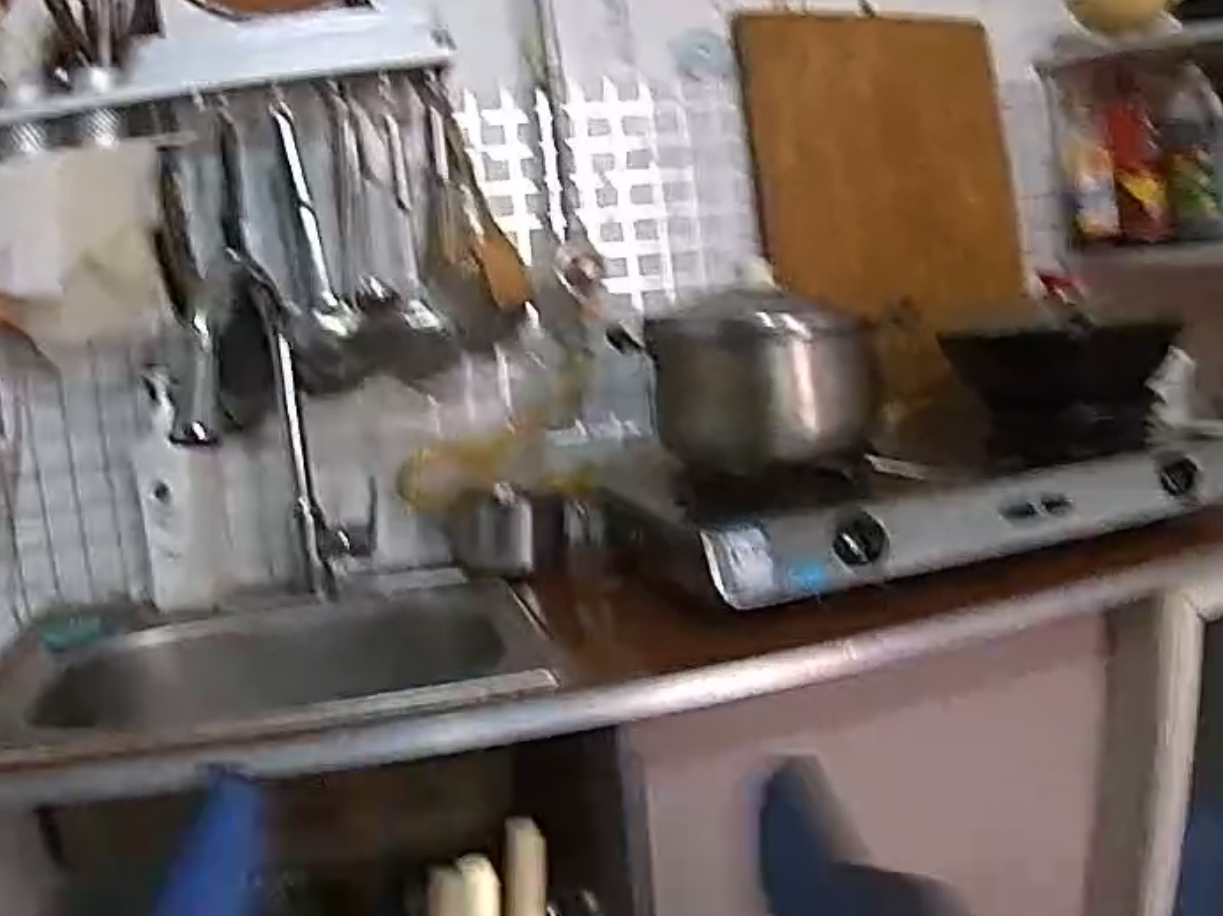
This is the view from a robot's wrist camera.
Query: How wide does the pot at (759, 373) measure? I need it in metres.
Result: 0.229 metres
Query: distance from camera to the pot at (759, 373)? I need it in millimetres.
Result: 1038 millimetres
